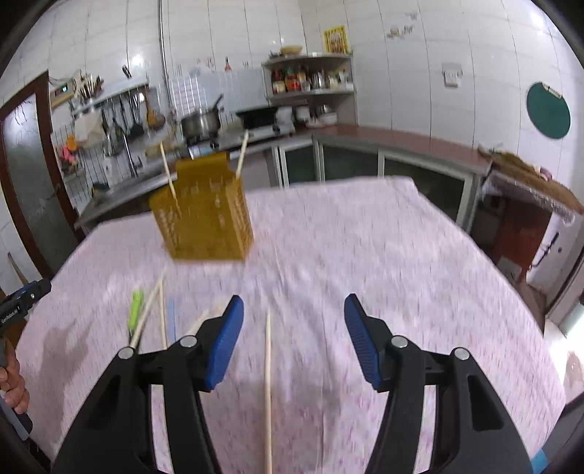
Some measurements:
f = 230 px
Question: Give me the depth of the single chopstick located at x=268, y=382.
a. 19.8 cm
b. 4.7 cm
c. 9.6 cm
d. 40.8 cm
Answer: a. 19.8 cm

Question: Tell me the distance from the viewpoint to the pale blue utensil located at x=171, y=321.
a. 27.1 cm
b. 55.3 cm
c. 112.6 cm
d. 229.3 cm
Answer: a. 27.1 cm

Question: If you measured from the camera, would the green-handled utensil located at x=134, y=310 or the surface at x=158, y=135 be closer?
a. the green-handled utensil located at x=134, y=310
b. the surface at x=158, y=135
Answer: a. the green-handled utensil located at x=134, y=310

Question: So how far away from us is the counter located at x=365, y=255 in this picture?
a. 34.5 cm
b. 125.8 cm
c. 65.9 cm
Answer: a. 34.5 cm

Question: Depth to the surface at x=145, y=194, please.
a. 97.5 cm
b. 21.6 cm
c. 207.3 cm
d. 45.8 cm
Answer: a. 97.5 cm

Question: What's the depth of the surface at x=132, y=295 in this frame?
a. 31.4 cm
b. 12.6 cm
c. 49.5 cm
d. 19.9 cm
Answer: a. 31.4 cm

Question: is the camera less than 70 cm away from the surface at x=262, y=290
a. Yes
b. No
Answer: a. Yes

